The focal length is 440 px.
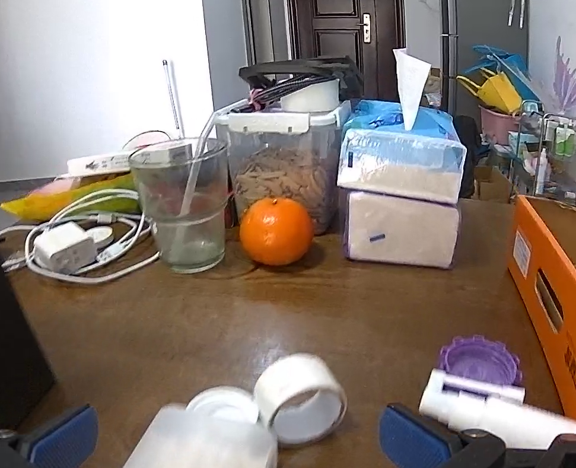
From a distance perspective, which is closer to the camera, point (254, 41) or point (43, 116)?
point (43, 116)

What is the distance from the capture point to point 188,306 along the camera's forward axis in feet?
1.141

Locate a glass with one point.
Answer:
(183, 204)

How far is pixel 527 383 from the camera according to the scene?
25.5 centimetres

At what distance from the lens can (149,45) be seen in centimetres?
250.0

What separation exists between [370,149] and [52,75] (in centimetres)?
309.6

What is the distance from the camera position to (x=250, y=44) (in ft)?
10.974

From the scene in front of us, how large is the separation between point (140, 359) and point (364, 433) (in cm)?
16.2

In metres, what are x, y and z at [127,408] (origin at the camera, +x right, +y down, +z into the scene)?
(-0.099, 0.107, 0.247)

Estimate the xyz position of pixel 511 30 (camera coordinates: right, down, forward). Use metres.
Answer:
(1.484, -1.379, 2.442)

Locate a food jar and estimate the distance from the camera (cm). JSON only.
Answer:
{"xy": [283, 163], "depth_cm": 42.4}

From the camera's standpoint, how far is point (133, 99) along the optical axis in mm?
2677

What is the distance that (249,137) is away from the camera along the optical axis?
41.8 centimetres

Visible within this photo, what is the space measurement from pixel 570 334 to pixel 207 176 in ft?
0.985

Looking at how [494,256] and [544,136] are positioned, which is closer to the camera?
[494,256]

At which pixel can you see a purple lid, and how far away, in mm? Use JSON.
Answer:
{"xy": [480, 362], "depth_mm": 251}

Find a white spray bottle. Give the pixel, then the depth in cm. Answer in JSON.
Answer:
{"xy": [497, 417], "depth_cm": 20.3}

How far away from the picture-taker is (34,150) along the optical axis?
9.815 ft

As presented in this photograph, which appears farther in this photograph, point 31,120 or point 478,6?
point 31,120

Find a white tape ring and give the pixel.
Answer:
(302, 400)

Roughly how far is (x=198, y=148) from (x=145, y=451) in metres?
0.285

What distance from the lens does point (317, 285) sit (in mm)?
369
